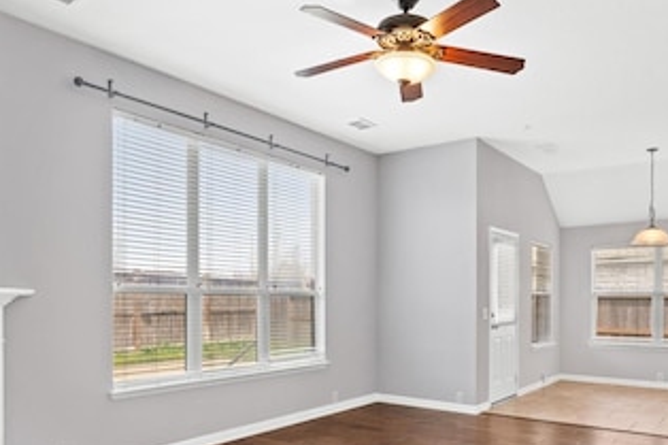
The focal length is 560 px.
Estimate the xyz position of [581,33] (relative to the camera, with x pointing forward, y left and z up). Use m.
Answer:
(3.82, -1.67, 1.23)

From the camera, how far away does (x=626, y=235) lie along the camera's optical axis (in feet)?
26.5

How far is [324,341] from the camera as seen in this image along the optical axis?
5.92 meters

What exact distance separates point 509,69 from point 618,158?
14.8 feet

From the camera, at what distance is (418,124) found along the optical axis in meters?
5.81

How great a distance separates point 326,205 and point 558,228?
436cm

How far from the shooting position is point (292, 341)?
18.6 ft

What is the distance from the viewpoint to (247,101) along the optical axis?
5256 millimetres

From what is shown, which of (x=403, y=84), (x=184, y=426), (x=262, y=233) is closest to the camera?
(x=403, y=84)

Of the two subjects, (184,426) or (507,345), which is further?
(507,345)

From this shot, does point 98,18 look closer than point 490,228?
Yes

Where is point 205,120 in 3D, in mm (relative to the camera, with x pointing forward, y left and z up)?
(4906, 1044, 808)

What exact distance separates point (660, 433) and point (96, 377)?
4904mm

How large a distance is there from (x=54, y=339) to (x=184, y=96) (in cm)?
215

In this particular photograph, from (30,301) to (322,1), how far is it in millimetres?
2619

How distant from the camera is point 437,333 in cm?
613

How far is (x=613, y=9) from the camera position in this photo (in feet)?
11.5

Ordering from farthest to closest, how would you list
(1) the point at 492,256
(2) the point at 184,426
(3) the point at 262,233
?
(1) the point at 492,256 > (3) the point at 262,233 > (2) the point at 184,426

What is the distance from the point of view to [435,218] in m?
6.36

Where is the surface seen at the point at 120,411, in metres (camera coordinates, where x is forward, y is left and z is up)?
(4.06, 1.55, -1.40)

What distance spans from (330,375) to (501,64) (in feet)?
12.6

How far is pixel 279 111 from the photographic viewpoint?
552 centimetres

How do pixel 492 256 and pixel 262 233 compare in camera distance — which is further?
pixel 492 256
